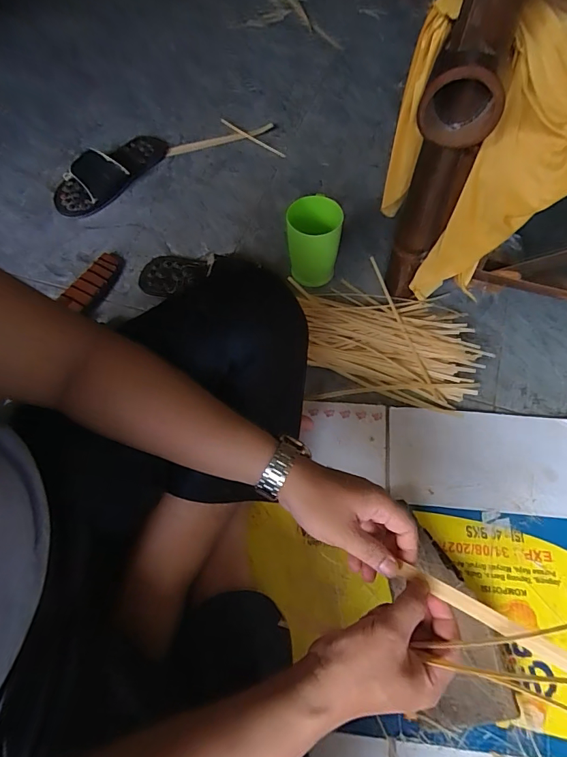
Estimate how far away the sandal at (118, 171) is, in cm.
89.8
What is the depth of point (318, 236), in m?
0.680
